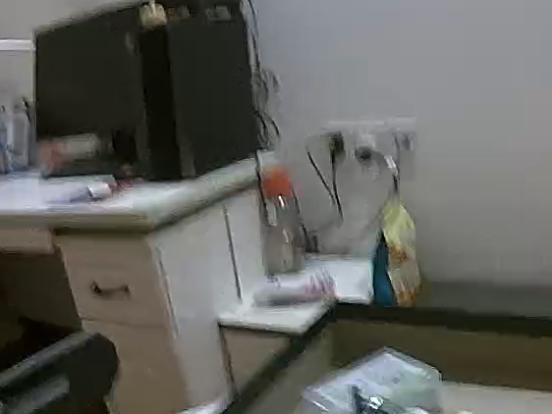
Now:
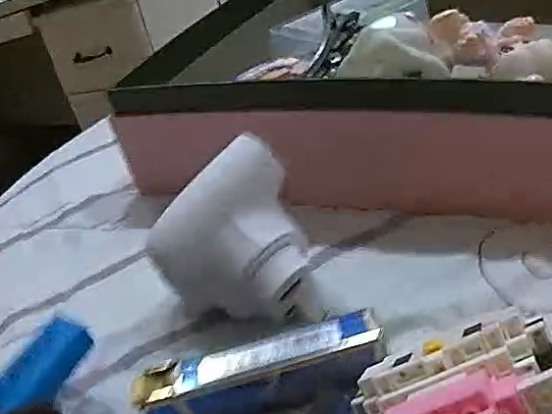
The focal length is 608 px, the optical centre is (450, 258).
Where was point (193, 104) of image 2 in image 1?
out of view
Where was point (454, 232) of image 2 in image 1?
out of view
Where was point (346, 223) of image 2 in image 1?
out of view
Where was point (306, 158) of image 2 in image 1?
out of view
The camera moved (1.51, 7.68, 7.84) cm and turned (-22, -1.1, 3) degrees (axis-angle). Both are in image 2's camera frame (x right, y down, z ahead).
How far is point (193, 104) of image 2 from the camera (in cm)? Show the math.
Same point in image 1: out of view, so can't triangulate
Depth: about 23.6 cm
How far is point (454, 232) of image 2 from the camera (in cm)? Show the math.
Same point in image 1: out of view, so can't triangulate
Depth: about 23.1 cm
